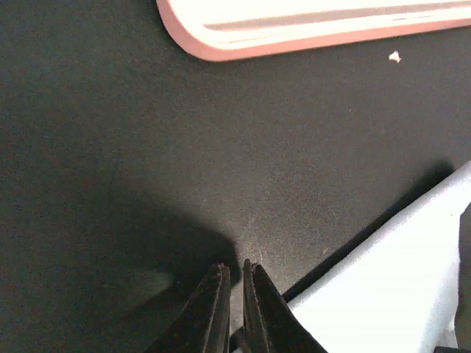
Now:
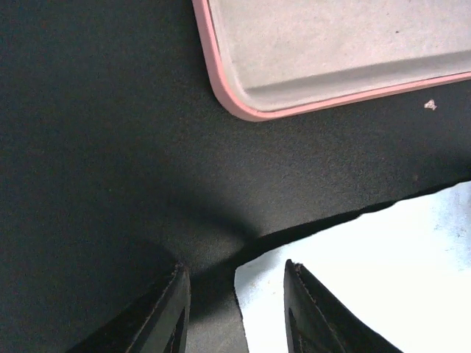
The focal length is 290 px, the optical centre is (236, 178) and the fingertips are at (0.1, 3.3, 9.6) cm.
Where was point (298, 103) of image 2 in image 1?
[258, 36]
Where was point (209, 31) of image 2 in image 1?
out of view
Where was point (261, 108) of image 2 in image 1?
[218, 39]
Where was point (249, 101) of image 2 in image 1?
[205, 32]
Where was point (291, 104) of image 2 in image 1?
[250, 37]
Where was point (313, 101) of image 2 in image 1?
[274, 36]
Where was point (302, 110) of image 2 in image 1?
[262, 45]
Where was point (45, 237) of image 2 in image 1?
out of view
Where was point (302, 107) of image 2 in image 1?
[263, 39]
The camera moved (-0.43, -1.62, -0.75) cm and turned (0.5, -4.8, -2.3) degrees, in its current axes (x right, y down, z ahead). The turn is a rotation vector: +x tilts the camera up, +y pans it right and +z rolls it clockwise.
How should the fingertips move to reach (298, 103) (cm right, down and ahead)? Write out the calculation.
Same point in image 1: (258, 36)
Lens distortion: small
Without the rotation = (258, 36) rotated by (-0.5, 4.8, 2.3) degrees = (288, 39)
Parallax in y = 39 - 103 = -64 px
Pixels from centre = 39 - 178 = -139 px
Depth = (focal length * move down - pixels from centre * move ahead) / parallax = (290 * (-1.62) - (-139) * (-0.75)) / (-64) = (-469.8 - 104.25) / (-64) = -574.05 / (-64) = 9.0 cm
Right of the camera = (x - centre x) * depth / focal length = (298 - 236) * 9.0 / 290 = 1.9 cm
Down from the camera = (y - centre y) * depth / focal length = (103 - 178) * 9.0 / 290 = -2.3 cm
From the fingertips = (right, down, depth) - fingertips = (1.9, -2.3, 9.0) - (0.1, 3.3, 9.6) = (1.8, -5.6, -0.6) cm
Between the fingers? no
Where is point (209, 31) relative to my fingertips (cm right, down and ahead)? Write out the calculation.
Same point in image 1: out of view, so can't triangulate
Depth: about 7.9 cm
Right of the camera = (x - centre x) * depth / focal length = (209 - 236) * 7.9 / 290 = -0.7 cm
Down from the camera = (y - centre y) * depth / focal length = (31 - 178) * 7.9 / 290 = -4.0 cm
From the fingertips = (right, down, depth) - fingertips = (-0.7, -4.0, 7.9) - (0.1, 3.3, 9.6) = (-0.8, -7.3, -1.7) cm
Between the fingers? no
